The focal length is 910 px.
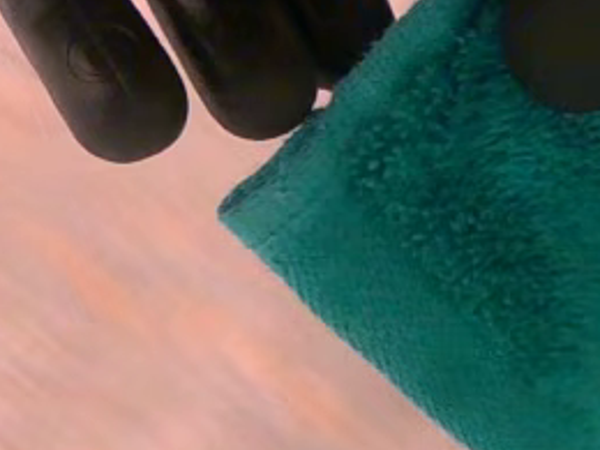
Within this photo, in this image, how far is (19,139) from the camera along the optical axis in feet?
2.005

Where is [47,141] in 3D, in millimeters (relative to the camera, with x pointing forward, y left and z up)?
(608, 166, 56)

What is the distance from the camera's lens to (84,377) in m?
0.593

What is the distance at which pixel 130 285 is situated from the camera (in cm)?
59.2

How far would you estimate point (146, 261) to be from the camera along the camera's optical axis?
0.592 m

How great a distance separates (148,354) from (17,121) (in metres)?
0.178

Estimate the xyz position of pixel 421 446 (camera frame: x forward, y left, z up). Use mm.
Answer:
(559, -74, -134)

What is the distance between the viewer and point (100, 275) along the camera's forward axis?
596mm

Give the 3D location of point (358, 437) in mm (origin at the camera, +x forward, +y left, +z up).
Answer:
(565, -37, -129)

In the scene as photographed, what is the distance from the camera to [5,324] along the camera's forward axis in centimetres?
60.3

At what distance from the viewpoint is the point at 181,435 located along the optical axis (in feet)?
1.906

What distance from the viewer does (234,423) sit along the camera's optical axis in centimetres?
57.7

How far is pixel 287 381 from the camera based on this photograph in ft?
1.882
